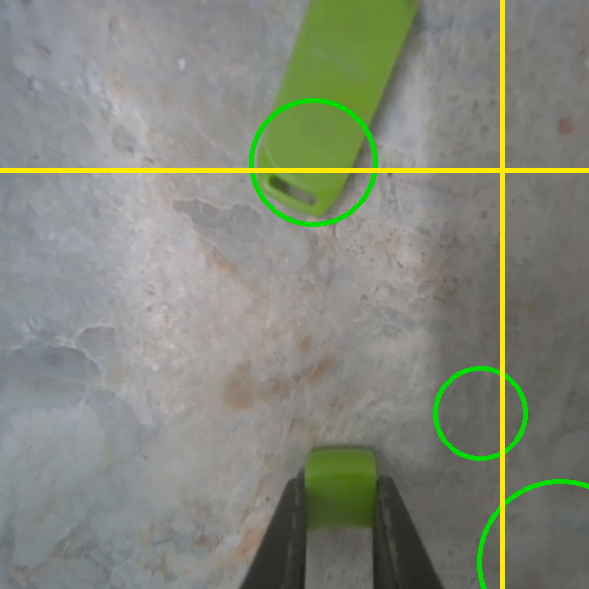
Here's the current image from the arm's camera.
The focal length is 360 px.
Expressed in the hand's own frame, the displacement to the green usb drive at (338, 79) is 0.1 cm left, 9.1 cm up and 1.7 cm forward.
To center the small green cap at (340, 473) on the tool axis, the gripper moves 0.0 cm right and 1.1 cm up.
